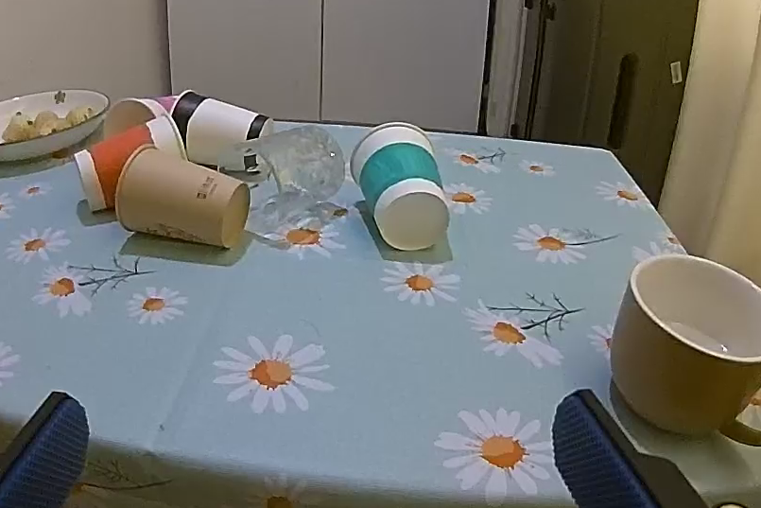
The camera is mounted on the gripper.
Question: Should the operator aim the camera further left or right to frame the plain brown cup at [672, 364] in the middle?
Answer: Right.

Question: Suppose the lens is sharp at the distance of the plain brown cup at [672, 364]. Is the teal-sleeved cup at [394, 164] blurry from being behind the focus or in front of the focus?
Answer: Behind the focus.

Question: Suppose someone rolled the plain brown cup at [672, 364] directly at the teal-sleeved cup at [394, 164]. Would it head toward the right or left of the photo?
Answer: Left.

